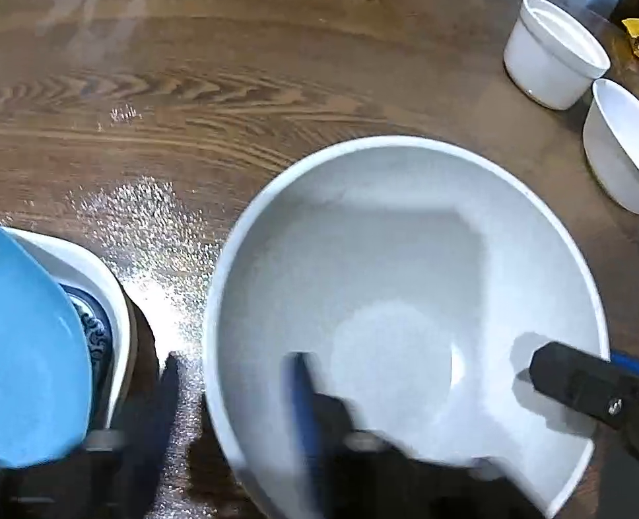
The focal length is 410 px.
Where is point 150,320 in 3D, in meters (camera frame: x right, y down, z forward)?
(-0.066, 0.024, 0.148)

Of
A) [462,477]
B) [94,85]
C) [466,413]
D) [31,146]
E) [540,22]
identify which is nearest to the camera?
[462,477]

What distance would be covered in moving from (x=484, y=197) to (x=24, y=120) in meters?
0.239

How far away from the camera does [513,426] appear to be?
0.136 m

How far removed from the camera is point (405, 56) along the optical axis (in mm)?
255

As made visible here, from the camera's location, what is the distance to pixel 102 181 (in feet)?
0.557

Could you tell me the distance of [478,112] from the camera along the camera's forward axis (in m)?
0.244

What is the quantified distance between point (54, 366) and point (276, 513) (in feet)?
0.293

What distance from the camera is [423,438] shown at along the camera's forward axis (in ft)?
0.481

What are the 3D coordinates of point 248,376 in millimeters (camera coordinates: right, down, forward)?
(-19, 32, 107)

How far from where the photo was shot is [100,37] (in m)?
0.217

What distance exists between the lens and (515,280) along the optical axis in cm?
15.0

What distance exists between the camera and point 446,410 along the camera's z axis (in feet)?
0.501

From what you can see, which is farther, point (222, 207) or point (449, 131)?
point (449, 131)

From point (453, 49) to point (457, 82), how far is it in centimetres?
4.5

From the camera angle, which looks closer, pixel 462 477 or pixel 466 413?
pixel 462 477

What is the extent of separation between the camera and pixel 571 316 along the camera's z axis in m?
0.131

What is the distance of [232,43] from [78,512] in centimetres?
25.5

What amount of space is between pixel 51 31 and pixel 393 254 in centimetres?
28.2

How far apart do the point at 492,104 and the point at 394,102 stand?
83mm

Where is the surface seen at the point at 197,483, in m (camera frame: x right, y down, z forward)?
(-0.041, 0.081, 0.126)

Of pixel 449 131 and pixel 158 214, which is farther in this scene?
pixel 449 131

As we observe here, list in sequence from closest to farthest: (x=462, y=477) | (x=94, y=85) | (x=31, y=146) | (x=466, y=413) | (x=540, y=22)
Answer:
(x=462, y=477)
(x=466, y=413)
(x=31, y=146)
(x=94, y=85)
(x=540, y=22)
